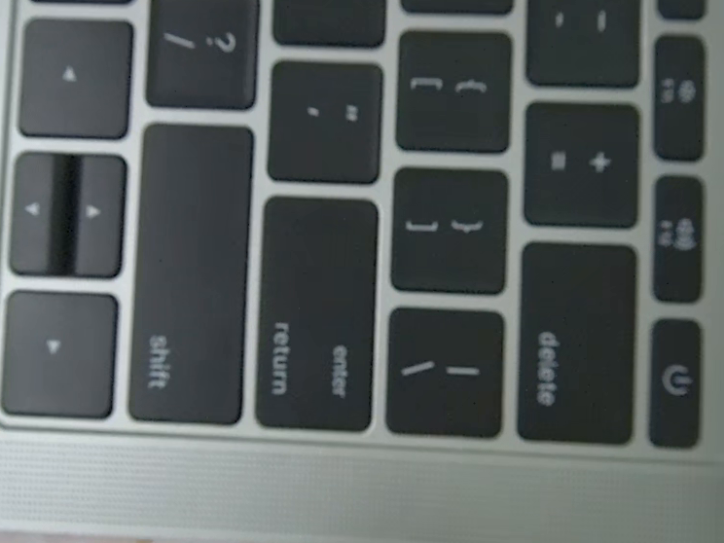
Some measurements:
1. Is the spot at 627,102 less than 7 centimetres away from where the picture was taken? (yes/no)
no
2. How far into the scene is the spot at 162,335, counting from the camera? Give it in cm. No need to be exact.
around 9 centimetres
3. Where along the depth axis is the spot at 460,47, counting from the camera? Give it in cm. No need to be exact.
around 10 centimetres
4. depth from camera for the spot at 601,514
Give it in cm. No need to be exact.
around 9 centimetres
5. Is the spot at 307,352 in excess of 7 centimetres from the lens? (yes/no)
yes
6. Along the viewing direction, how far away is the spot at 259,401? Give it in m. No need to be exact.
around 0.09 metres
